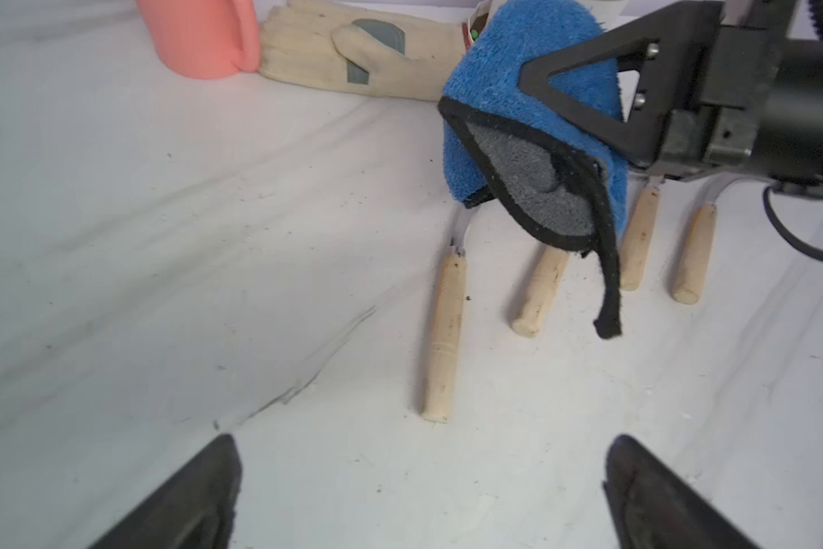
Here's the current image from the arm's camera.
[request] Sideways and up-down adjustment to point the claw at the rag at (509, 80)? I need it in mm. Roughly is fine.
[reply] right by 43, then up by 66
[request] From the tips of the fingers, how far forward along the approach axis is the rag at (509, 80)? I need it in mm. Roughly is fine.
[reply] 161
